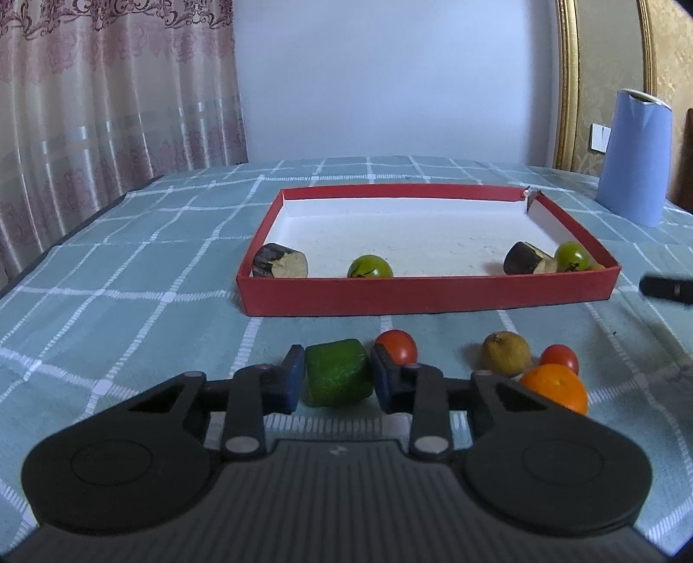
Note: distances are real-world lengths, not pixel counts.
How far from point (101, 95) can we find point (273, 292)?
0.949 m

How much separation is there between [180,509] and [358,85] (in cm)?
121.7

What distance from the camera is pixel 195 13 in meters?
0.823

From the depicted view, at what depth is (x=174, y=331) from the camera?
213mm

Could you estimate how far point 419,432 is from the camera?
6.5 cm

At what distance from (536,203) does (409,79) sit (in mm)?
841

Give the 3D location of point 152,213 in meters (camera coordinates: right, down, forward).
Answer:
(-0.282, -0.093, 0.429)

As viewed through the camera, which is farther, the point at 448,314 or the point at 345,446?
the point at 448,314

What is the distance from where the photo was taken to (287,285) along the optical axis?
20.7 centimetres

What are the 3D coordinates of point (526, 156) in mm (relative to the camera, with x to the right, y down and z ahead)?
(673, -420, 952)

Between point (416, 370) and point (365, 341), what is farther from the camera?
point (365, 341)

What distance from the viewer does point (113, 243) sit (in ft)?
1.146

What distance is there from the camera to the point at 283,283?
0.677ft

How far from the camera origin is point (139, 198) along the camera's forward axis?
20.43 inches

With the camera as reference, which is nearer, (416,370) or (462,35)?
(416,370)

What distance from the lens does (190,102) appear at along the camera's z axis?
3.300 feet

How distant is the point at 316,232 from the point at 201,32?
3.820 ft

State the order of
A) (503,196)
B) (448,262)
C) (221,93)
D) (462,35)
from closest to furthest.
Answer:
(448,262), (503,196), (462,35), (221,93)

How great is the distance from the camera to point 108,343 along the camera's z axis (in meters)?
0.197

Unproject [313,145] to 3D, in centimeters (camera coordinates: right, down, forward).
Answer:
(-9.4, -50.2, 118.7)

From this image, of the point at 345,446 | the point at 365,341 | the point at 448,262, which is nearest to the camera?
the point at 345,446

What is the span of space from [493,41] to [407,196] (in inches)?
36.18

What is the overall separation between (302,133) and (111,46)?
2.627ft
